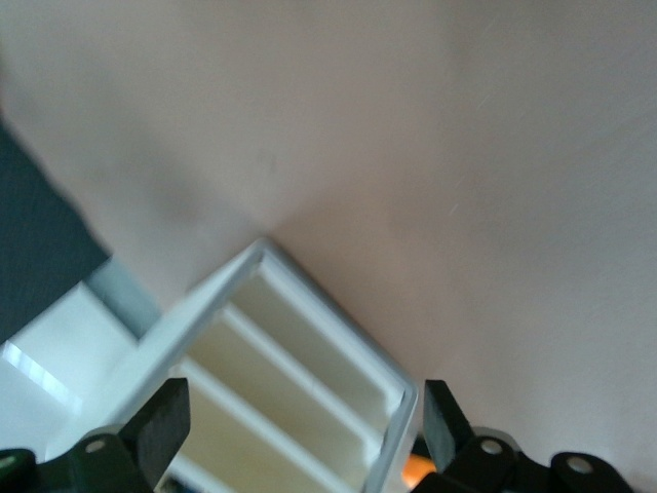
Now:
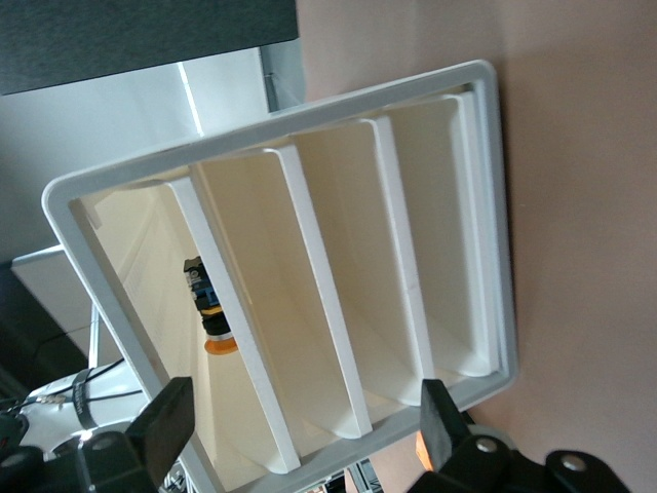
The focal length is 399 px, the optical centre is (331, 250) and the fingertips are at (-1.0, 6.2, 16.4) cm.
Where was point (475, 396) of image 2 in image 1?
[405, 420]
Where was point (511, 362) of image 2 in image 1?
[407, 380]
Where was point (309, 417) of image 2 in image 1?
out of view
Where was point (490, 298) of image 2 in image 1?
[363, 354]
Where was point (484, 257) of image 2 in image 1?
[342, 334]
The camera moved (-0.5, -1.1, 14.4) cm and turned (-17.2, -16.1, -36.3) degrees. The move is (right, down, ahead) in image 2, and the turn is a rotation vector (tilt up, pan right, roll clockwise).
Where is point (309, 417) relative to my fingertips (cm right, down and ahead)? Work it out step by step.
Match in image 1: out of view, so can't triangulate
Depth ≈ 34.4 cm
Right of the camera = (x - centre x) × depth / focal length = (309 - 331) × 34.4 / 399 = -1.9 cm
Down from the camera = (y - centre y) × depth / focal length = (417 - 250) × 34.4 / 399 = 14.4 cm
Offset = (right, down, depth) - fingertips = (-1.9, 14.4, 34.4) - (-1.0, 6.2, 16.4) = (-0.9, 8.2, 18.0) cm
Would the fingertips close on that exact spot? no
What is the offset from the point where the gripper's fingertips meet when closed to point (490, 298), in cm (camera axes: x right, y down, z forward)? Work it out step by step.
Match in image 1: (363, 354)
Lens distortion: small
With the camera's turn undone = (363, 354) rotated by (17.2, 16.1, 36.3) degrees = (438, 274)
Shift in x = 438 - 490 = -52 px
Pixels from centre = 438 - 331 = 107 px
Depth = (focal length × move right - pixels from centre × move ahead) / shift = (399 × (-0.5) - 107 × 14.4) / (-52) = (-199.5 - 1540.8) / (-52) = -1740.3 / (-52) = 33.5 cm
Right of the camera = (x - centre x) × depth / focal length = (490 - 331) × 33.5 / 399 = 13.3 cm
Down from the camera = (y - centre y) × depth / focal length = (298 - 250) × 33.5 / 399 = 4.0 cm
Offset = (right, down, depth) - fingertips = (13.3, 4.0, 33.5) - (-1.0, 6.2, 16.4) = (14.3, -2.2, 17.1) cm
Would the fingertips close on that exact spot? no
